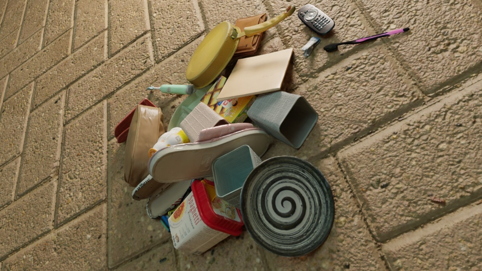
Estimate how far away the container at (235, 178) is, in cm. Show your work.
Edge pixels: (247, 145), (222, 199)
Physical size across the line of sight ≈ 12.0 cm
Size in pixels = sqrt((247 - 222)^2 + (199 - 145)^2) = 60 px
Focal length ≈ 440 px
Distance from the camera = focal length * physical size / size in pixels = 440 * 12.0 / 60 = 88.0 cm
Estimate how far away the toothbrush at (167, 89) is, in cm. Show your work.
Edge pixels: (146, 88), (194, 89)
Physical size across the line of sight ≈ 13.6 cm
Size in pixels = sqrt((194 - 146)^2 + (89 - 88)^2) = 48 px
Distance from the camera = focal length * physical size / size in pixels = 440 * 13.6 / 48 = 124.7 cm
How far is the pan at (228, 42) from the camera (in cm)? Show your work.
Edge pixels: (195, 87), (290, 6)
Physical size across the line of sight ≈ 32.2 cm
Size in pixels = sqrt((290 - 195)^2 + (87 - 6)^2) = 125 px
Distance from the camera = focal length * physical size / size in pixels = 440 * 32.2 / 125 = 113.3 cm
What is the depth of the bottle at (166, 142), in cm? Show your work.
Edge pixels: (148, 153), (188, 137)
Physical size across the line of sight ≈ 10.0 cm
Size in pixels = sqrt((188 - 148)^2 + (153 - 137)^2) = 43 px
Distance from the camera = focal length * physical size / size in pixels = 440 * 10.0 / 43 = 102.3 cm
